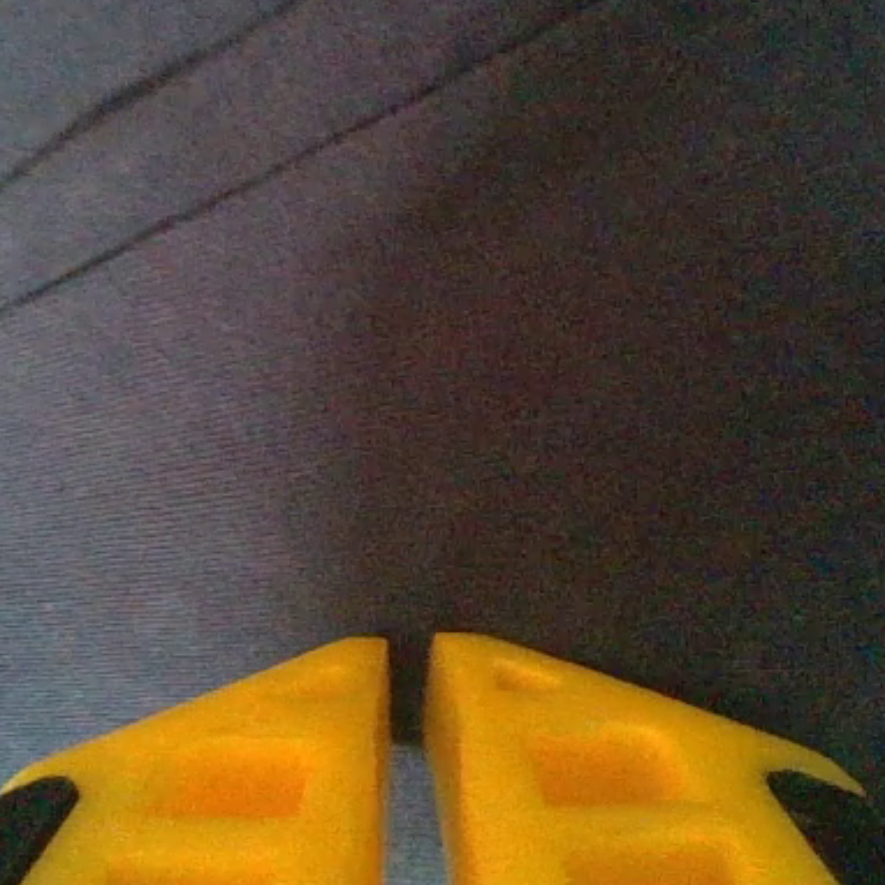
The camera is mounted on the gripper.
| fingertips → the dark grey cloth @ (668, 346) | 44 millimeters. |
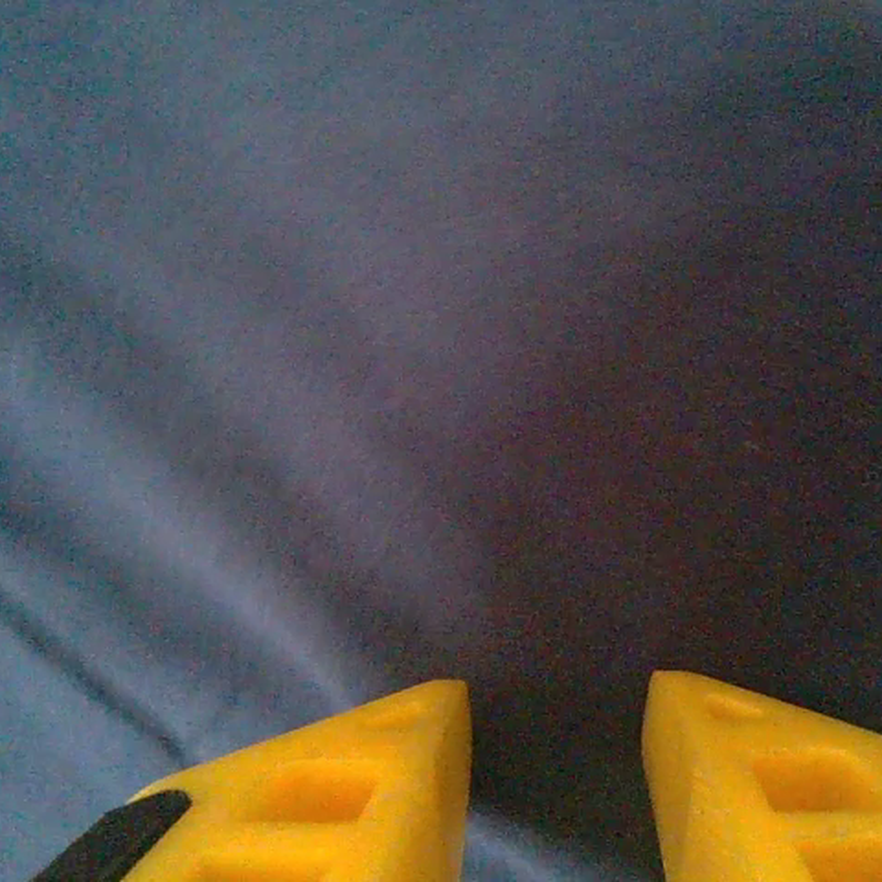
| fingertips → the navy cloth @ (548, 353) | 46 millimeters. |
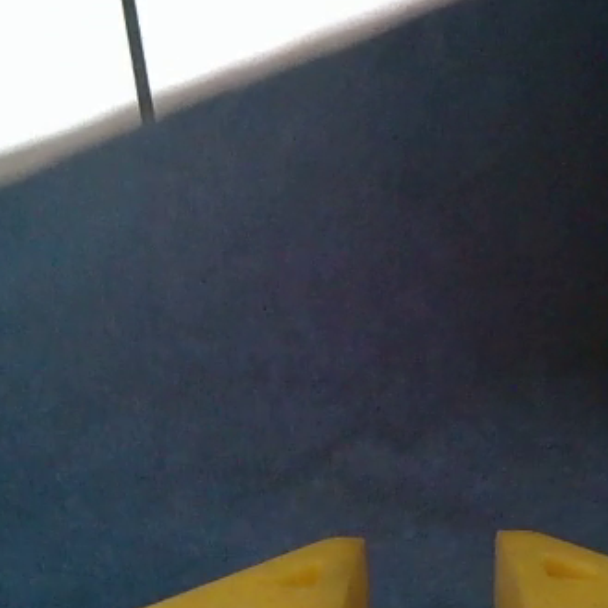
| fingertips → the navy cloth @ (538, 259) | 58 millimeters. |
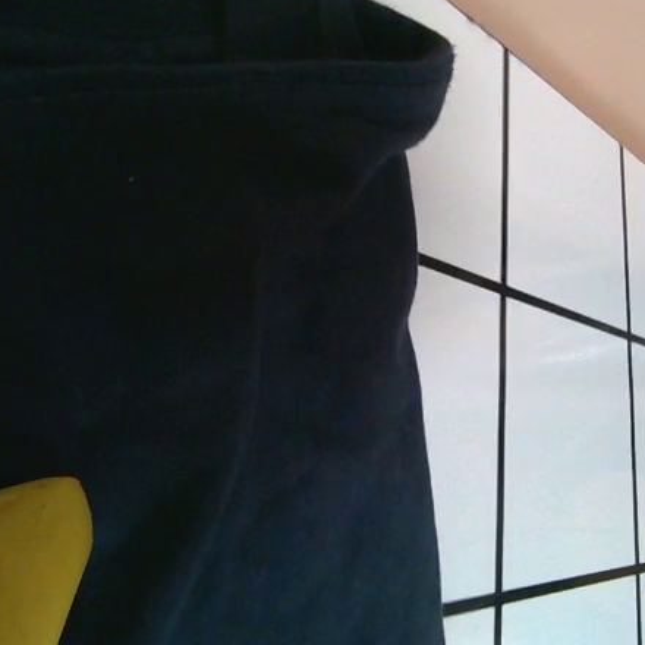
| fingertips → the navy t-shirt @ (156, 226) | 67 millimeters. |
